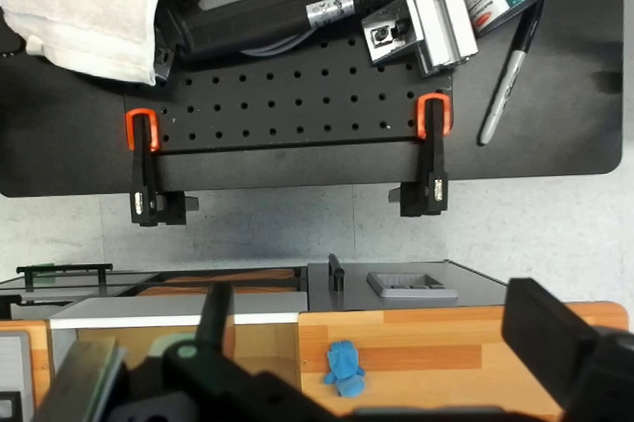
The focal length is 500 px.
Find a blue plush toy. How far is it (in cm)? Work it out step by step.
Location: (345, 375)
Edge pixels: (344, 340), (344, 396)
Span in pixels = 396 − 340 = 56 px
True span ≈ 6.3 cm
Depth = focal length × true span / span in pixels = 500 × 6.3 / 56 = 56.2 cm
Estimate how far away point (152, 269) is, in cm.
124.4
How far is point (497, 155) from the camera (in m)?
0.551
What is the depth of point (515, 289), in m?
0.155
